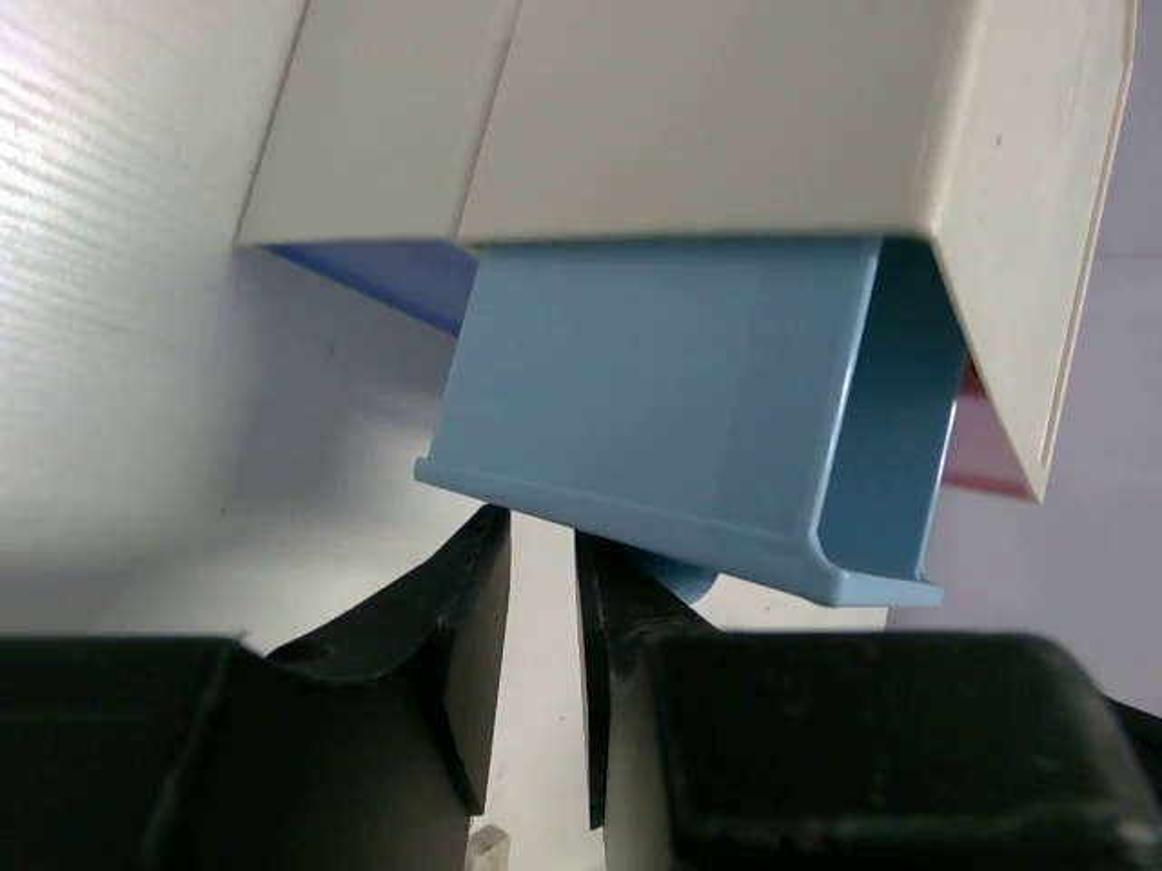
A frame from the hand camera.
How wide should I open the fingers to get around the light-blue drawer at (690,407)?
~4.7 centimetres
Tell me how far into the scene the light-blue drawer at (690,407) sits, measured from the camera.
~10.3 centimetres
